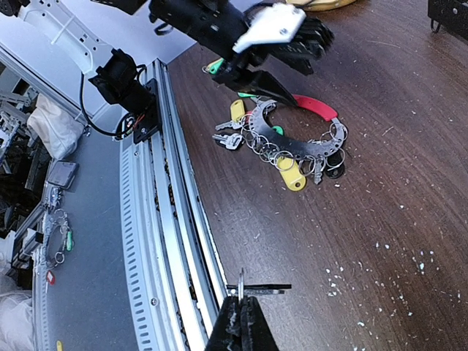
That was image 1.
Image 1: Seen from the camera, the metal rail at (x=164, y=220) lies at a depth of thirty-four centimetres.
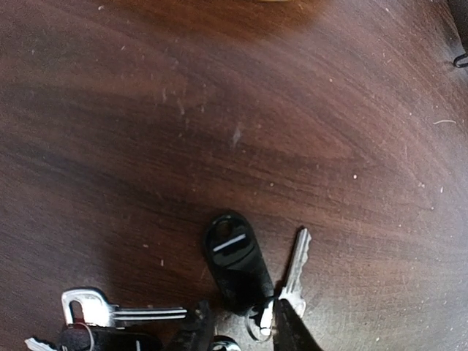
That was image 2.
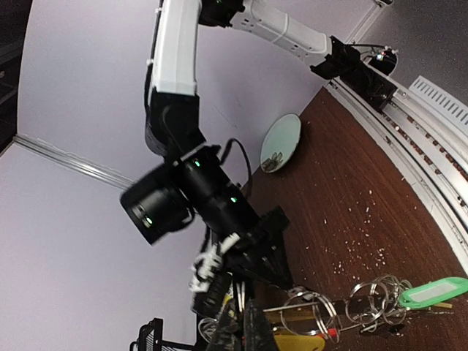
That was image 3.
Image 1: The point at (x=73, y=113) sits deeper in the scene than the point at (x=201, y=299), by thirty-seven centimetres.
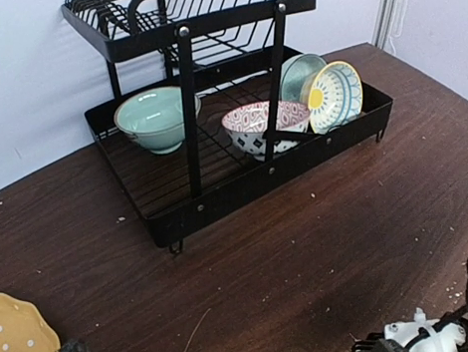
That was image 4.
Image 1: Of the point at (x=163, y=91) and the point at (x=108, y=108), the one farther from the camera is the point at (x=108, y=108).
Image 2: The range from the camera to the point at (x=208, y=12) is ten centimetres.
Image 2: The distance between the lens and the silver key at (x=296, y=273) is eleven centimetres.
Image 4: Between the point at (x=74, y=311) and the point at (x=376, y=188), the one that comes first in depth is the point at (x=74, y=311).
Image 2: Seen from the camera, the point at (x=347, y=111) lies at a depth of twelve centimetres.
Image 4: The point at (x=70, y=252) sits thirty-seven centimetres from the camera.
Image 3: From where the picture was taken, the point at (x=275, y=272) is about twenty-eight centimetres away.
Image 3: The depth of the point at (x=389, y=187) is thirty-seven centimetres.
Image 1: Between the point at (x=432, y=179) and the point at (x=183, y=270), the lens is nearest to the point at (x=432, y=179).
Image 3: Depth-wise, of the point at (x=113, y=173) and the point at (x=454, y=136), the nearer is the point at (x=454, y=136).
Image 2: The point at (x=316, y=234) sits eleven centimetres from the camera.
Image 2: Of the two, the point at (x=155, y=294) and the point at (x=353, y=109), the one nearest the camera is the point at (x=155, y=294).
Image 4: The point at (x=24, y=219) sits forty-one centimetres from the camera.
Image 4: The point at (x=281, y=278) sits thirty-five centimetres from the camera.
